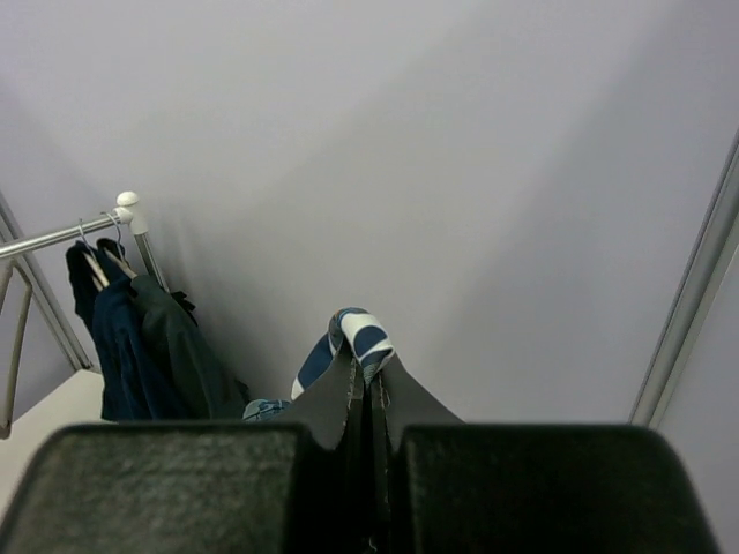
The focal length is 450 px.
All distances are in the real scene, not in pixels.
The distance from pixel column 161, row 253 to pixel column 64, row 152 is 23 centimetres.
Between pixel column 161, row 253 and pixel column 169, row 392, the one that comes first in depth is pixel column 169, row 392.
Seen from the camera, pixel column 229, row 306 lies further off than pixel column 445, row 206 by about 25 centimetres.
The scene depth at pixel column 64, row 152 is 77 centimetres.
